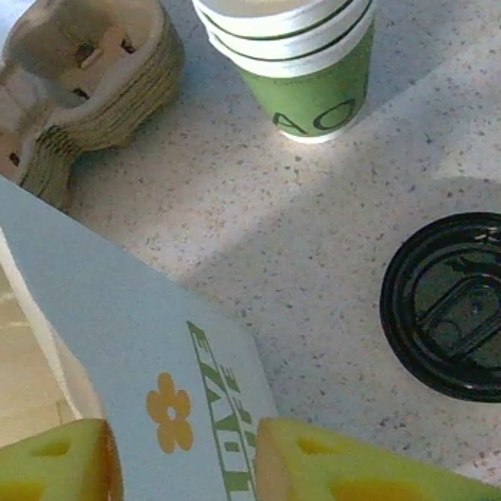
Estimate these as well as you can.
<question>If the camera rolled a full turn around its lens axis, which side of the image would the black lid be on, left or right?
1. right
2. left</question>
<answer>1</answer>
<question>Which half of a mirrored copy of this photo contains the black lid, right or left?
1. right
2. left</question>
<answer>2</answer>
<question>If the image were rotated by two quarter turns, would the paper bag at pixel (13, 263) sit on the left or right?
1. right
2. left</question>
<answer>1</answer>
